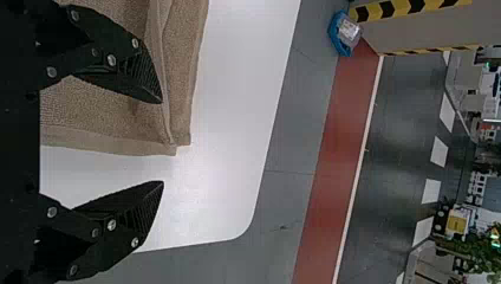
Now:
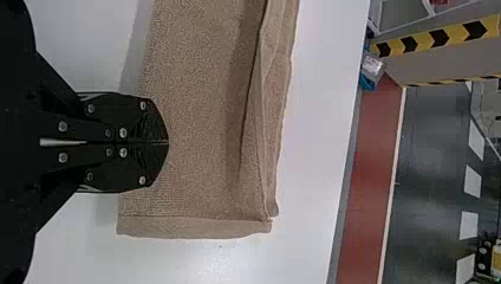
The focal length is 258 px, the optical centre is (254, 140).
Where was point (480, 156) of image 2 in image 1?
[449, 128]
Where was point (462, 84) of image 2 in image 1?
[439, 56]
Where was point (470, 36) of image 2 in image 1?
[444, 2]
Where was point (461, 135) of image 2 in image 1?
[433, 106]
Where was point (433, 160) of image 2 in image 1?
[403, 129]
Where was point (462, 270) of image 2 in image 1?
[421, 230]
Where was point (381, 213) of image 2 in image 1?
[349, 177]
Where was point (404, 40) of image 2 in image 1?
[383, 5]
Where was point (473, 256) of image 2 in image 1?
[432, 218]
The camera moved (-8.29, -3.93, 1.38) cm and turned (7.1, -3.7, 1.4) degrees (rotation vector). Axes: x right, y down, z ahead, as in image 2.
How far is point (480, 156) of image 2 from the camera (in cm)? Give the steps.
Same point in image 1: (449, 128)
Lens distortion: small
With the camera's turn undone = (449, 128) rotated by (-7.1, 3.7, -1.4) degrees = (477, 155)
Parallax in x = 477 - 480 = -3 px, too small to triangulate
Estimated depth ≈ 635.6 cm
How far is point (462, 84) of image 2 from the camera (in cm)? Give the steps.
Same point in image 1: (439, 56)
Lens distortion: small
With the camera's turn undone = (439, 56) rotated by (-7.1, 3.7, -1.4) degrees = (457, 82)
Parallax in x = 457 - 462 = -5 px, too small to triangulate
Estimated depth ≈ 470.9 cm
